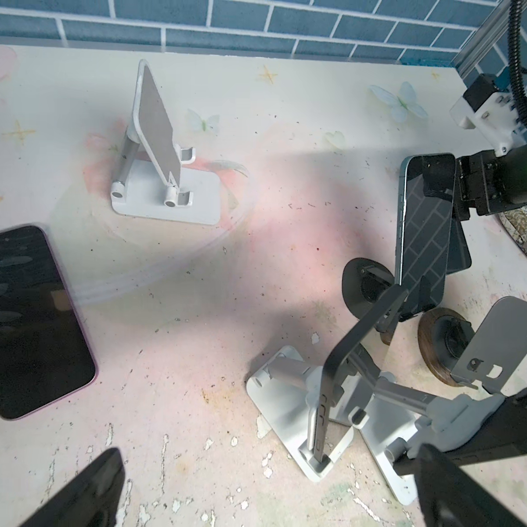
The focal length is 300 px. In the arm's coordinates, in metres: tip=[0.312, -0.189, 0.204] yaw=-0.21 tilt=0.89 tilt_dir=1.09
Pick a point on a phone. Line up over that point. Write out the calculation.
Phone: pixel (37, 361)
Where the gripper would land: (196, 433)
Error right in the picture ~ -0.133 m
Error up in the picture ~ 0.054 m
Picture right, in the arm's axes = (cos(yaw), sin(yaw)) = (cos(-0.21), sin(-0.21)) = (0.978, -0.208)
Picture up, in the arm's axes = (-sin(yaw), cos(yaw)) = (0.208, 0.978)
Move = error right * picture right + error up * picture up = -0.133 * (0.978, -0.208) + 0.054 * (0.208, 0.978) = (-0.119, 0.080) m
Goal = tip + move = (0.312, -0.189) + (-0.119, 0.080) = (0.193, -0.109) m
Distance to move = sqrt((-0.119)**2 + 0.080**2) = 0.143 m
Lined up before the move (within 0.02 m)? 0.143 >= 0.02, so no
